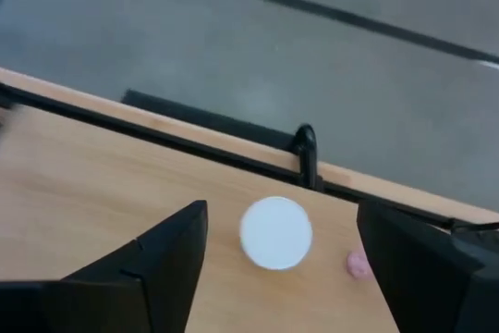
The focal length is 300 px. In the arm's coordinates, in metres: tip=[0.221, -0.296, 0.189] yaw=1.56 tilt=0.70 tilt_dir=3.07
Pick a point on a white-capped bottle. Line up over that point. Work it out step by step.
White-capped bottle: pixel (277, 232)
Going straight down, the gripper lands at: (272, 240)
Error right in the image ≈ 0.004 m
Error up in the image ≈ 0.005 m
Image right, in the arm's axes = (cos(yaw), sin(yaw)) = (cos(1.56), sin(1.56)) = (0.011, 1.000)
Image up, in the arm's axes = (-sin(yaw), cos(yaw)) = (-1.000, 0.011)
Move = error right * image right + error up * image up = 0.004 * (0.011, 1.000) + 0.005 * (-1.000, 0.011) = (-0.005, 0.004) m
Target = tip + move = (0.221, -0.296) + (-0.005, 0.004) = (0.216, -0.292) m
Length of the move = sqrt((-0.005)^2 + 0.004^2) = 0.006 m
Lined up before the move (within 0.02 m)? 0.006 < 0.02, so yes
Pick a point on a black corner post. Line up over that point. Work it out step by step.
Black corner post: pixel (305, 147)
Going straight down, the gripper lands at: (272, 240)
Error right in the image ≈ 0.040 m
Error up in the image ≈ 0.096 m
Image right, in the arm's axes = (cos(yaw), sin(yaw)) = (cos(1.56), sin(1.56)) = (0.011, 1.000)
Image up, in the arm's axes = (-sin(yaw), cos(yaw)) = (-1.000, 0.011)
Move = error right * image right + error up * image up = 0.040 * (0.011, 1.000) + 0.096 * (-1.000, 0.011) = (-0.096, 0.041) m
Target = tip + move = (0.221, -0.296) + (-0.096, 0.041) = (0.125, -0.255) m
Length of the move = sqrt((-0.096)^2 + 0.041^2) = 0.104 m
Lined up before the move (within 0.02 m)? 0.104 >= 0.02, so no
